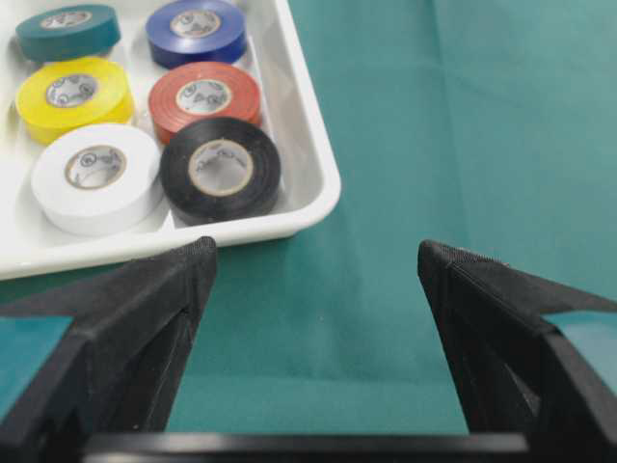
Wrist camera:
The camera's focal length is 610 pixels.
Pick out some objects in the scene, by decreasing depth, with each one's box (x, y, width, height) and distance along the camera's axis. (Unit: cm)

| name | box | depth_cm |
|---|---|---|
| blue electrical tape roll | [147, 0, 100, 68] | 45.4 |
| blue electrical tape roll | [16, 5, 105, 57] | 42.5 |
| yellow electrical tape roll | [16, 57, 118, 88] | 42.2 |
| red electrical tape roll | [148, 62, 112, 82] | 42.1 |
| black electrical tape roll | [160, 118, 121, 107] | 38.8 |
| white electrical tape roll | [31, 123, 132, 113] | 38.6 |
| white plastic tray | [0, 0, 340, 280] | 35.5 |

